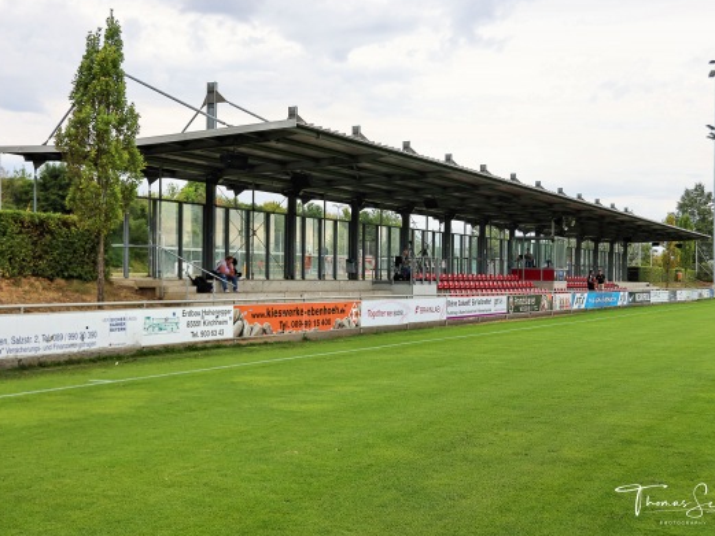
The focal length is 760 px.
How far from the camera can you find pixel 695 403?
35.3 ft

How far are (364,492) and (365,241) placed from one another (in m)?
35.5

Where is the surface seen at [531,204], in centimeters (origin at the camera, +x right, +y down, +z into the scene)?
(973, -352, 4230)

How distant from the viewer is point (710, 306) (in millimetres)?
46188

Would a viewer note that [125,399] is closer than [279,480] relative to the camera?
No

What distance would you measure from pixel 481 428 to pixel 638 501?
3.02 m

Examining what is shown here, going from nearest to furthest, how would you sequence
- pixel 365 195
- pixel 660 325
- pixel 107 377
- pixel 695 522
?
pixel 695 522, pixel 107 377, pixel 660 325, pixel 365 195

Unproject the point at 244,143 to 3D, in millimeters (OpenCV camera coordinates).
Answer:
(-3331, -3700, 22633)

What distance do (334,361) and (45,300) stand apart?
8.60m

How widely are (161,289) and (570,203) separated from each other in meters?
25.2

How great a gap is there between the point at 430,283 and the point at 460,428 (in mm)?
26982

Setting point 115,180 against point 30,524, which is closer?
point 30,524

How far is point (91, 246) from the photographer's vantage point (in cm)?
2305

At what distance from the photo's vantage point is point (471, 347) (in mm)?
19554

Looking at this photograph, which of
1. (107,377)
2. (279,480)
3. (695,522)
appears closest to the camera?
(695,522)

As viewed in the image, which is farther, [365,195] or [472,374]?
[365,195]

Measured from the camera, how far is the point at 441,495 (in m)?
6.23

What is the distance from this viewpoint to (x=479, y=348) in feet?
62.9

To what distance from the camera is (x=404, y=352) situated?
18264 mm

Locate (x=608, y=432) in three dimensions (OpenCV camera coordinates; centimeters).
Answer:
(289, 189, 869)

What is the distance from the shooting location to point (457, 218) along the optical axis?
4837cm

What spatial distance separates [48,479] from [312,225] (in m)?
30.5

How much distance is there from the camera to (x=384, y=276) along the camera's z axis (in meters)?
43.4
